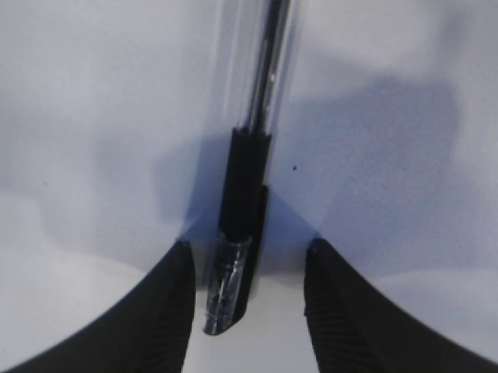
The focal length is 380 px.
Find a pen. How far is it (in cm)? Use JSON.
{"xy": [251, 139], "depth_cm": 9.8}
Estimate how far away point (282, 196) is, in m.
0.112
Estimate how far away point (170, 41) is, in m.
0.093
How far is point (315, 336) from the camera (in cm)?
10.6
